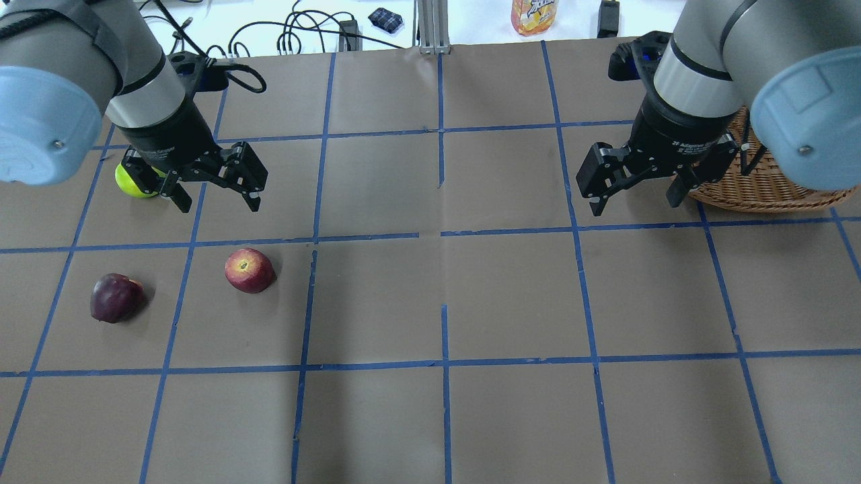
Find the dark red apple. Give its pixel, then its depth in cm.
(114, 298), 79.8 cm
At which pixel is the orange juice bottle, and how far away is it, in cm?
(527, 16), 114.3 cm
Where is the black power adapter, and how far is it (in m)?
(607, 16), 1.158 m
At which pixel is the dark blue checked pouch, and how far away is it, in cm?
(388, 21), 120.8 cm
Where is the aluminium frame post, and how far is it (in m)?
(432, 15), 0.975 m
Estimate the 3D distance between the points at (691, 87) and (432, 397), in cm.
58.3
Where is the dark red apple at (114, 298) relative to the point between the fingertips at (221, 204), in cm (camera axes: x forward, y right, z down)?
18.4, -26.4, 14.4
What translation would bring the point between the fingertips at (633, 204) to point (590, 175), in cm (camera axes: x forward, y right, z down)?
-7.2, -7.5, -2.4
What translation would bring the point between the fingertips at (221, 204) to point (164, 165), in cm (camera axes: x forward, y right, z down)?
-12.1, -0.6, -3.1
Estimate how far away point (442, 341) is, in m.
0.80
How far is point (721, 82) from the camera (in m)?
0.35
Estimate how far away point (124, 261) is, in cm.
89.8
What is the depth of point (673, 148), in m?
0.42
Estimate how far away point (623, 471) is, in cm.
70.9
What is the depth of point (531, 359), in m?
0.78
